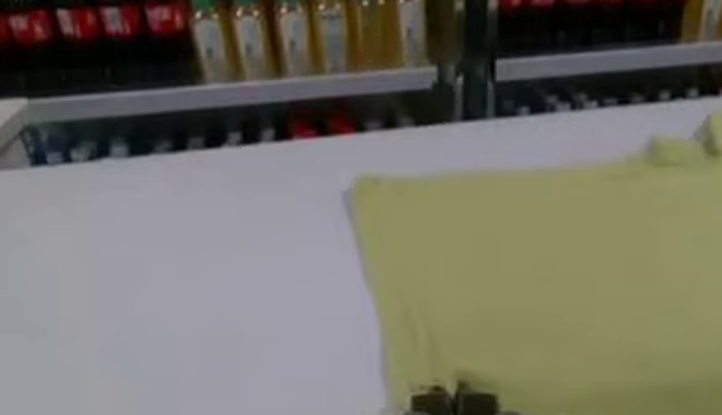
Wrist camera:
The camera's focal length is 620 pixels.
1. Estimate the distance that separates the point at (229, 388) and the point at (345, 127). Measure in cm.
Roughly 93.5cm.
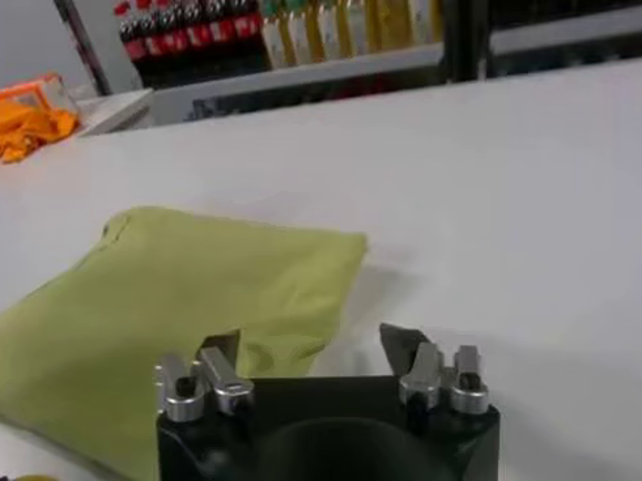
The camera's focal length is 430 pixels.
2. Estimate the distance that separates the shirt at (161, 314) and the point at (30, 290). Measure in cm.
Roughly 18.0cm.
